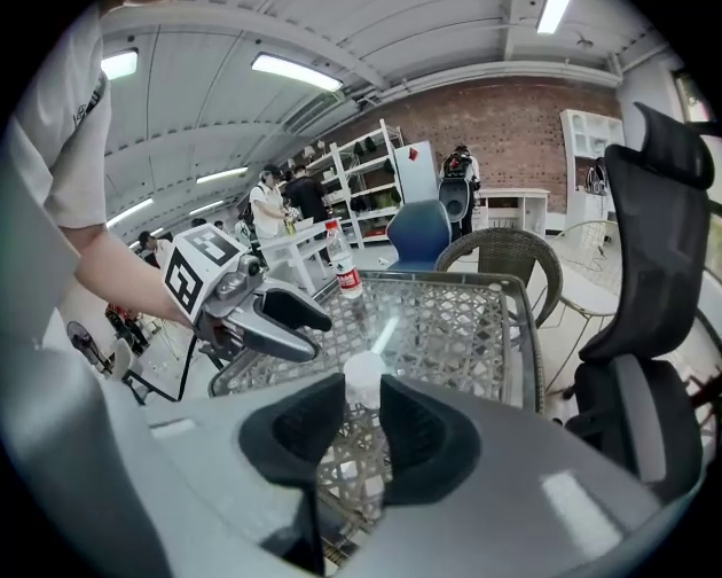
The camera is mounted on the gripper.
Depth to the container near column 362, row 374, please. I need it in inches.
7.8in
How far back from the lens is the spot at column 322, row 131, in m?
2.836m
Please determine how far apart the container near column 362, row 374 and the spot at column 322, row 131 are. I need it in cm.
441.1cm
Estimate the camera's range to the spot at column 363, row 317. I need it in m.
0.443m
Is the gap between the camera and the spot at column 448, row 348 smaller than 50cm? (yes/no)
Yes
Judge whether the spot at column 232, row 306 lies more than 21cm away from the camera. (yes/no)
No
